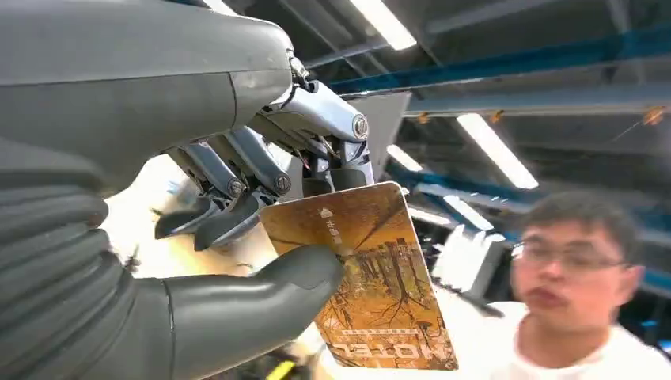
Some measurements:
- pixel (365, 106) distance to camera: 624 millimeters
